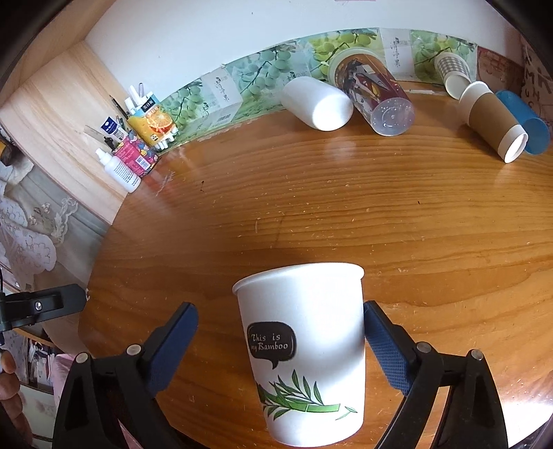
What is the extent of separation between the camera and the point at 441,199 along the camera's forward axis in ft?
0.469

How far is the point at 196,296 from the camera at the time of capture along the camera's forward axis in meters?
0.187

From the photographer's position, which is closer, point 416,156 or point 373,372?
point 373,372

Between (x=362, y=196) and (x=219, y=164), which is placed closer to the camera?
(x=362, y=196)

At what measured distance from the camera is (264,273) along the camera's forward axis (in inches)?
3.42

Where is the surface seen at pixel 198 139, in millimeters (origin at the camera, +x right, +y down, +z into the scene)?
(-162, -208, 368)

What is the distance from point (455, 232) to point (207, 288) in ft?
0.722

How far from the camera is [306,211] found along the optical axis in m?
0.187

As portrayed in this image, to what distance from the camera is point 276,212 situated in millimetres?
199

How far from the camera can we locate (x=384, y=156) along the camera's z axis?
0.608 feet

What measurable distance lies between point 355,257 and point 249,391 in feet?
0.420

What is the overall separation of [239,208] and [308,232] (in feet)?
0.274

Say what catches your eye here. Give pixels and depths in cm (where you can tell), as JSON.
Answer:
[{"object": "white paper cup", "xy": [305, 348], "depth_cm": 7.6}, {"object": "brown-sleeved cup", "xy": [493, 120]}, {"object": "wooden table", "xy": [310, 207], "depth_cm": 18.8}, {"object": "checked cup", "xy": [452, 70]}, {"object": "clear printed tumbler", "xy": [373, 92]}]

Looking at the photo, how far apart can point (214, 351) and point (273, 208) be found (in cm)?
13.9

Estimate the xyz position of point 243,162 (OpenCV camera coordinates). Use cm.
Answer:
(-4.7, -10.5, 26.0)

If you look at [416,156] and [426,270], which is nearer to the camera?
[426,270]

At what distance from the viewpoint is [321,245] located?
0.167m

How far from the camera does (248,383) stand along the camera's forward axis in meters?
0.134
